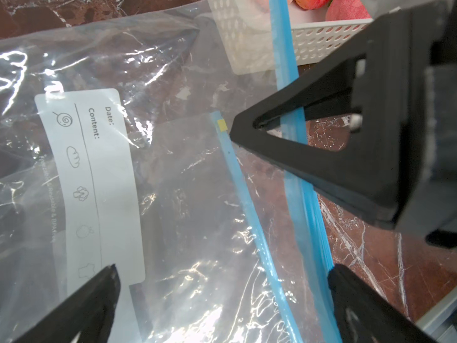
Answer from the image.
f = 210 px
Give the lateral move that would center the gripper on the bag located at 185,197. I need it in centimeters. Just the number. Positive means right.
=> -4.1
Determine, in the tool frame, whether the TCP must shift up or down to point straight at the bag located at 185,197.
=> down
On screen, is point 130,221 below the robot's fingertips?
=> no
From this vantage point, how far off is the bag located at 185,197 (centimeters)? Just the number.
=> 22.5
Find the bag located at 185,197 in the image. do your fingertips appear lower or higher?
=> lower
